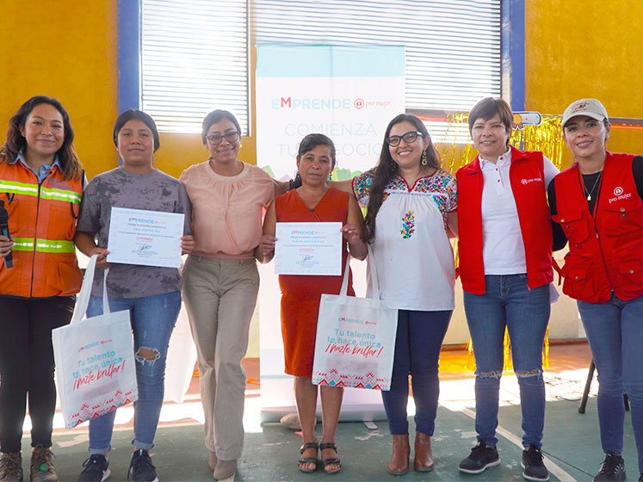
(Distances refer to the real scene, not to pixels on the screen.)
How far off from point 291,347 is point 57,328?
3.30 ft

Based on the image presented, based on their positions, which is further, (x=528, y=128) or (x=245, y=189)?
(x=528, y=128)

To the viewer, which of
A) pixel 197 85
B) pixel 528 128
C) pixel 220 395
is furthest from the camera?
pixel 197 85

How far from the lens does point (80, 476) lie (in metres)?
2.47

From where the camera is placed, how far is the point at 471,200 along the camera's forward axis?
2517 millimetres

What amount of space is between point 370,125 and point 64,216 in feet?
6.20

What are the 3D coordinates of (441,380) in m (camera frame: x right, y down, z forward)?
(1.05, 1.22, 4.95)

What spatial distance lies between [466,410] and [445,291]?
5.28 ft

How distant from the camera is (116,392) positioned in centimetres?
235

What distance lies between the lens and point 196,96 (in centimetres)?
585

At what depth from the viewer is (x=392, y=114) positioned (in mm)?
3532

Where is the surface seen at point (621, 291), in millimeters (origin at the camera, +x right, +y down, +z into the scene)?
(1183, 199, 2229)

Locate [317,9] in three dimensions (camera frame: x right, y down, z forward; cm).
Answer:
(-5, -251, 613)

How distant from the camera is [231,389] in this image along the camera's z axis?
2.56 m

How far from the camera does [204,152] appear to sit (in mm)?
5806

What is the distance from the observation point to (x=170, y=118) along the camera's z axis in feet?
19.0

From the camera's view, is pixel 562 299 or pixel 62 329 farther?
pixel 562 299

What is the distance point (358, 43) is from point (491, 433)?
4744mm

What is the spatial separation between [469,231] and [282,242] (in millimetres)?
832

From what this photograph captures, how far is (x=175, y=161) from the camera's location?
5.72 m

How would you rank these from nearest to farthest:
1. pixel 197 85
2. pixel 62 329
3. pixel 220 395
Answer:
pixel 62 329, pixel 220 395, pixel 197 85

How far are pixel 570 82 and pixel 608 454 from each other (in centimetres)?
531

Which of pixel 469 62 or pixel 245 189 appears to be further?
pixel 469 62
